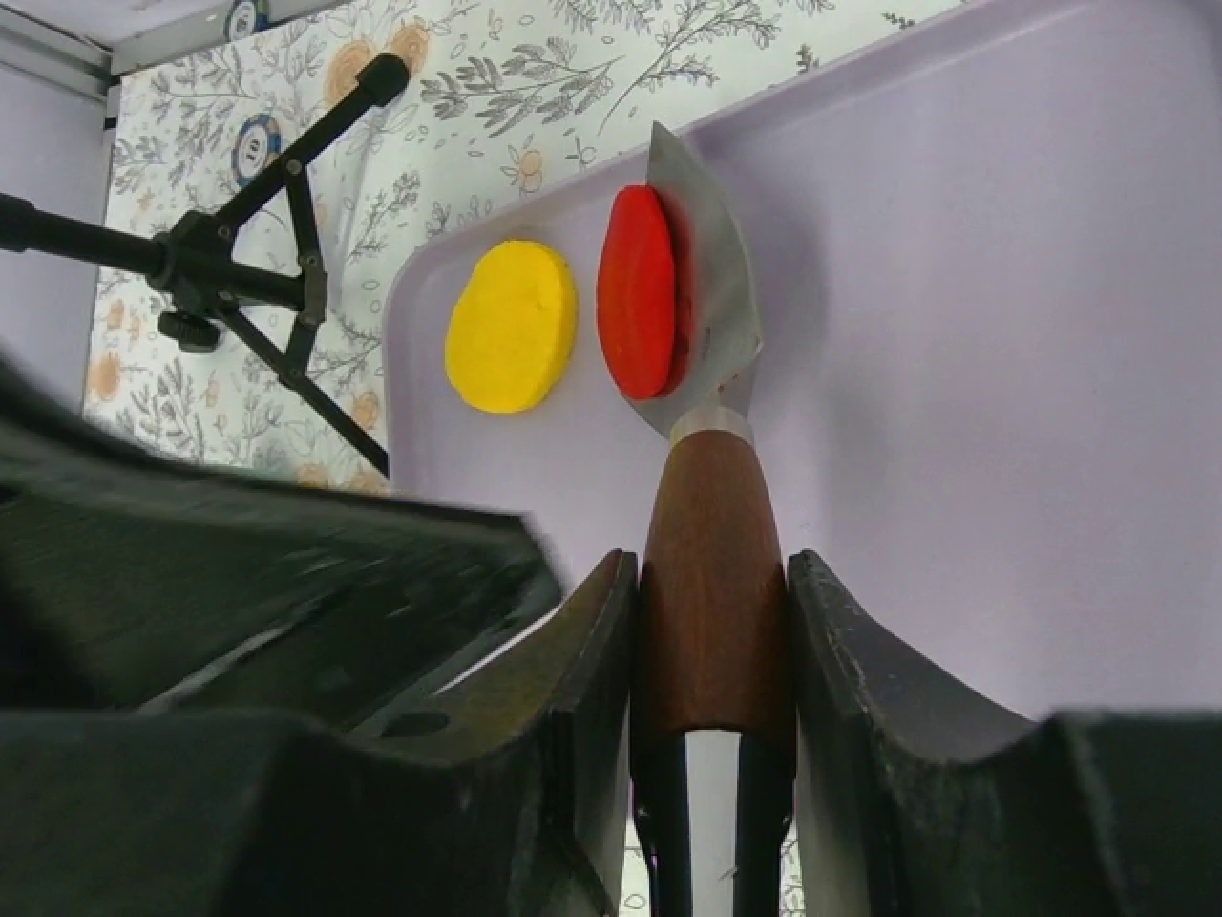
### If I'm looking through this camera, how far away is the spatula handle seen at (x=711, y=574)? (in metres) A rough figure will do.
Around 0.13 m

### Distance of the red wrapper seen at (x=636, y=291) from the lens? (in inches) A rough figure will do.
Around 9 in

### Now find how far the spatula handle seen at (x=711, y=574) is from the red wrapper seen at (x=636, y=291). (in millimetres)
Around 131 mm

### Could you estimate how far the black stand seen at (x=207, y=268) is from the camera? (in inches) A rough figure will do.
Around 13 in

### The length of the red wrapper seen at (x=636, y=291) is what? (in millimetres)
Around 62 mm

